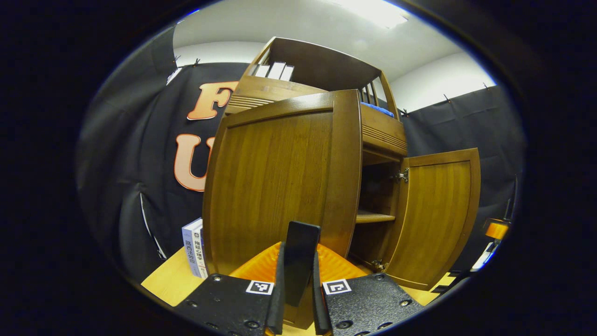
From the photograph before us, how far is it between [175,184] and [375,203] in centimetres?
96.0

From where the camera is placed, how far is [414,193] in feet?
1.117

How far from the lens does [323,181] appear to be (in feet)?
0.517

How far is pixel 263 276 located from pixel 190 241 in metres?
0.425

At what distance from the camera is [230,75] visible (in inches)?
27.66

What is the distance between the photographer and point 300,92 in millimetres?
338

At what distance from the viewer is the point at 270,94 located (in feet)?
1.039

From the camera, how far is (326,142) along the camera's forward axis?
0.538 ft

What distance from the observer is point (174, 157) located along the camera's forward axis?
591mm

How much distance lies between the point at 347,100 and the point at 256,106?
0.730ft

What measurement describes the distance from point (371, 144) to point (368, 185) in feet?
0.946

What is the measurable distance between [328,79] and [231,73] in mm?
625

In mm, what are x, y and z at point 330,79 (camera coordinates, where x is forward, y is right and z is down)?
(704, 198, -603)

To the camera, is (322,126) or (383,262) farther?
(383,262)

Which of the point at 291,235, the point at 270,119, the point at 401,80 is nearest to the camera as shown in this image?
the point at 291,235

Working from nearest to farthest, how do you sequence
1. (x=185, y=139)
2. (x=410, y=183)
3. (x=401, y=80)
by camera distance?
(x=410, y=183), (x=185, y=139), (x=401, y=80)

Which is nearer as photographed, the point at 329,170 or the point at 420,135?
the point at 329,170

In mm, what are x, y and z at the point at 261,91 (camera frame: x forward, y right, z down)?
(313, -88, -223)

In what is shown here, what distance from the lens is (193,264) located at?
0.316 m

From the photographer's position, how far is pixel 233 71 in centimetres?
71.3

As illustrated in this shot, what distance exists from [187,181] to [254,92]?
62.5 centimetres

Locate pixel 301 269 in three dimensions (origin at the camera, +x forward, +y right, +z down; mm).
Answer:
(107, 4, 102)
